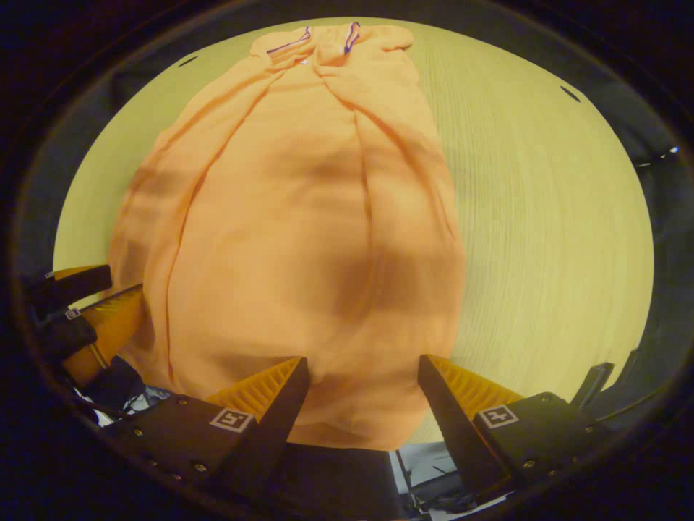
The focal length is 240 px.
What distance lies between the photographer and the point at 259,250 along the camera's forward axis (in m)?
0.137

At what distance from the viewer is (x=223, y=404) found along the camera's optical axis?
7.6 cm

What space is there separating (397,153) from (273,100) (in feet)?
0.409

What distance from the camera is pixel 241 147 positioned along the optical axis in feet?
0.472

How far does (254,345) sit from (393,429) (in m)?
0.119

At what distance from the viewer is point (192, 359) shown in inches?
5.14

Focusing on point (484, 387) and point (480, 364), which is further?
point (480, 364)

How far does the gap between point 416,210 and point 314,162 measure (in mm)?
75

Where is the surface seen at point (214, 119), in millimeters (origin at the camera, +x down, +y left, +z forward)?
(-145, 123, 145)

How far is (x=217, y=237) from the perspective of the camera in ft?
0.455

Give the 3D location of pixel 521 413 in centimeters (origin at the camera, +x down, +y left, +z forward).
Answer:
(6.7, -6.6, 5.0)

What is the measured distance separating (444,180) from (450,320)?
104 mm

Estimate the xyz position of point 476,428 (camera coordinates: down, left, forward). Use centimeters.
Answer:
(7.3, -4.8, 5.5)

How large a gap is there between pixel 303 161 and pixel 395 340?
142mm

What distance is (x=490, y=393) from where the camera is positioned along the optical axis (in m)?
0.078

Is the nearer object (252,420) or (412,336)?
(252,420)

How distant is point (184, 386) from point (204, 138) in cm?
23.3

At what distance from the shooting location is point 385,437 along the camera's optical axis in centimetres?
12.1

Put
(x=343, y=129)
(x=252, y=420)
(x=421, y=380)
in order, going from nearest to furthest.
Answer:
(x=252, y=420) < (x=421, y=380) < (x=343, y=129)

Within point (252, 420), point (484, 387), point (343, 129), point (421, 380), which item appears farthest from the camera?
point (343, 129)

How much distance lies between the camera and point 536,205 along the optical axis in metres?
0.133

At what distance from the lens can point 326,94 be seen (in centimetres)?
14.6

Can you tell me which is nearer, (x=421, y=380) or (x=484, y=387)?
(x=484, y=387)
